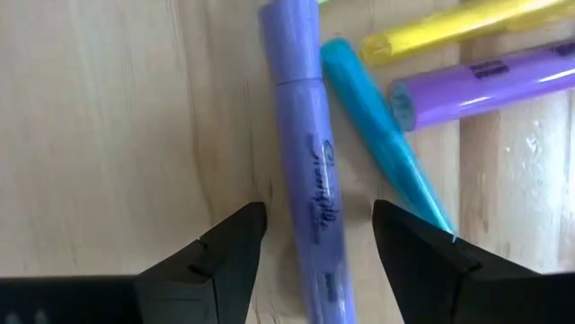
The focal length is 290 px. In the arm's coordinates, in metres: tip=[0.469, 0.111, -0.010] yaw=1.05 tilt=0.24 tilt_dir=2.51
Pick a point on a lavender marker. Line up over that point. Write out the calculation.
Lavender marker: pixel (305, 171)
Where the gripper would land: (320, 213)
Gap right in the image ≈ -0.007 m
Gap up in the image ≈ 0.019 m
Image right, in the arm's axes = (cos(yaw), sin(yaw)) = (cos(1.05), sin(1.05)) = (0.498, 0.867)
Image up, in the arm's axes = (-sin(yaw), cos(yaw)) = (-0.867, 0.498)
Move = gap right × image right + gap up × image up = -0.007 × (0.498, 0.867) + 0.019 × (-0.867, 0.498) = (-0.020, 0.003) m
Target = tip + move = (0.469, 0.111) + (-0.020, 0.003) = (0.449, 0.114) m
Length of the move = √((-0.020)² + 0.003²) = 0.02022 m
Lined up to begin with (within 0.02 m)? 0.02022 ≥ 0.02, so no
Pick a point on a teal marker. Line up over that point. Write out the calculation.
Teal marker: pixel (377, 135)
Where the gripper would land: (320, 213)
Gap right in the image ≈ 0.015 m
Gap up in the image ≈ 0.030 m
Image right, in the arm's axes = (cos(yaw), sin(yaw)) = (cos(1.05), sin(1.05)) = (0.498, 0.867)
Image up, in the arm's axes = (-sin(yaw), cos(yaw)) = (-0.867, 0.498)
Move = gap right × image right + gap up × image up = 0.015 × (0.498, 0.867) + 0.030 × (-0.867, 0.498) = (-0.019, 0.028) m
Target = tip + move = (0.469, 0.111) + (-0.019, 0.028) = (0.450, 0.139) m
Length of the move = √((-0.019)² + 0.028²) = 0.034 m
Lined up to begin with (within 0.02 m)? 0.034 ≥ 0.02, so no
